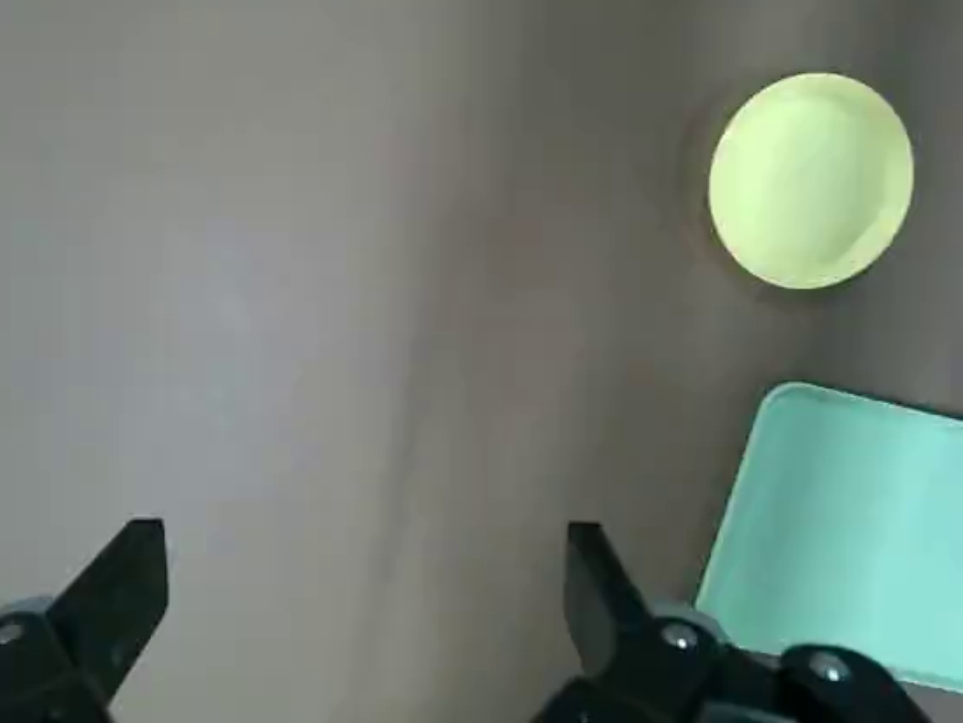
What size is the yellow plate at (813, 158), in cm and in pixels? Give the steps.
Real size ≈ 18.6 cm
Edges: (811, 74), (811, 287)
Apparent size = 287 − 74 = 213 px
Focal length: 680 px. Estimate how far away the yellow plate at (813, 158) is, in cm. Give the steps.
Depth = focal length × real size ÷ apparent size = 680 × 18.6 ÷ 213 = 59.4 cm
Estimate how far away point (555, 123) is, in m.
0.588
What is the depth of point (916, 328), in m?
0.633
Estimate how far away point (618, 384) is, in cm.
62.3
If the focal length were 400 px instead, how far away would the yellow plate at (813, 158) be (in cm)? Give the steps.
Depth = focal length × real size ÷ apparent size = 400 × 18.6 ÷ 213 = 34.9 cm
